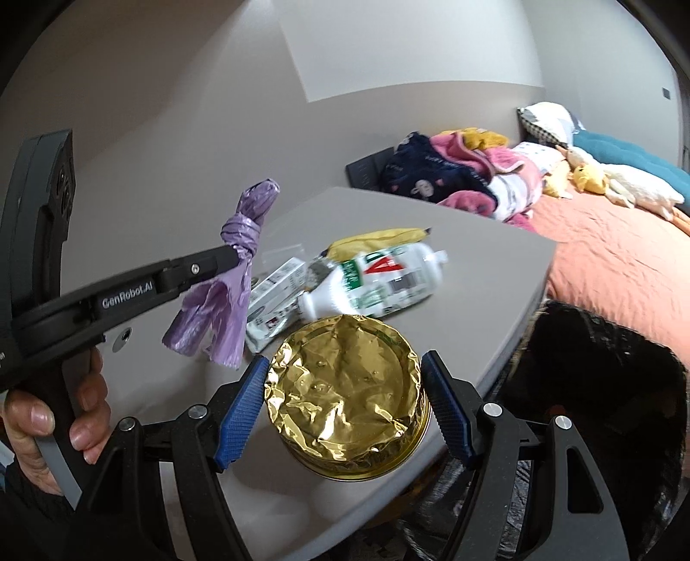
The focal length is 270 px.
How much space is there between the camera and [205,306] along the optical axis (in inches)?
6.09

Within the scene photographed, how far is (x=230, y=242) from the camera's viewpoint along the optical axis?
0.18 metres

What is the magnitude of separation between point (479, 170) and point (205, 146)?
0.57 metres

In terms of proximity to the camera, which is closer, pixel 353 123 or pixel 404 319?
pixel 404 319

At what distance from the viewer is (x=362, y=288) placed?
259 mm

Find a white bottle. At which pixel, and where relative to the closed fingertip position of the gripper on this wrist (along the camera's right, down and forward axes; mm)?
(380, 281), offset (32, -45, 124)

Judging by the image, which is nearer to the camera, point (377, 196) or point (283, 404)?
point (283, 404)

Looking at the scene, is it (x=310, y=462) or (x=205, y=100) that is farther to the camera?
(x=205, y=100)

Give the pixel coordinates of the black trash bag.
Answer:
(604,389)

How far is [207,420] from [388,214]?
0.41 m

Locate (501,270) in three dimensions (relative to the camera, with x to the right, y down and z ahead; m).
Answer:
(0.175, -0.021, 0.262)

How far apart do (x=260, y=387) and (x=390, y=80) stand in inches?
31.07

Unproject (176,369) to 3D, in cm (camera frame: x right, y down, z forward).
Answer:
(-22.4, 10.5, 28.7)

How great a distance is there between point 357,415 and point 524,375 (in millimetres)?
375

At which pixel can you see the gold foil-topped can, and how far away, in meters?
(345, 389), 0.103 meters

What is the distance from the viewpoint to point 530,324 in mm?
304

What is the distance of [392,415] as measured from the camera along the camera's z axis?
0.09m

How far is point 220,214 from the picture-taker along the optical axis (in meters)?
0.47

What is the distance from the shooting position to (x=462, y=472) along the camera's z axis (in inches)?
7.92

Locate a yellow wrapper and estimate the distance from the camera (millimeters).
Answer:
(380, 240), 344 millimeters

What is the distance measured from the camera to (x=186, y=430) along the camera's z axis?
0.202 ft
